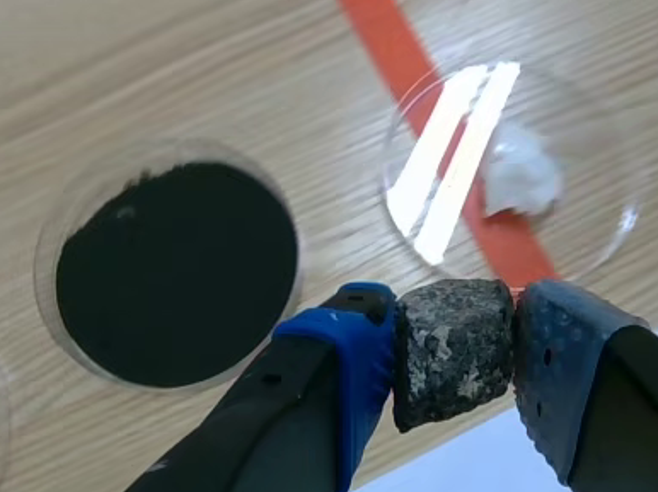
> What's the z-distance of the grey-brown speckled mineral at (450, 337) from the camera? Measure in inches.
about 5.3 in
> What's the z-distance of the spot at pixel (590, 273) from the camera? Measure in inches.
about 8.9 in
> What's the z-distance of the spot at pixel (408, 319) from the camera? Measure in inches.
about 5.4 in
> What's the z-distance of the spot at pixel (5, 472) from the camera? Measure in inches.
about 8.7 in
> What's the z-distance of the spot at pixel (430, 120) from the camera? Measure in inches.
about 9.8 in
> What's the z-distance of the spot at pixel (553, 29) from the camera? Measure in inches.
about 10.1 in
